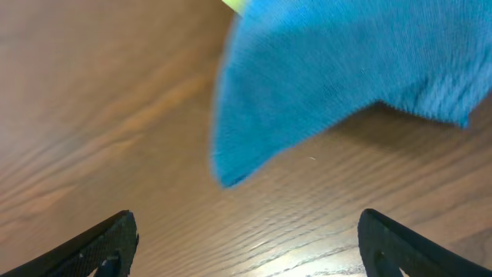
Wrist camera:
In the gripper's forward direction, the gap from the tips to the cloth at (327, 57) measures 2.7 in.
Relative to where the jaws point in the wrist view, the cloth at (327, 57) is 2.2 in up.
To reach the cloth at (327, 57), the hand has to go right.
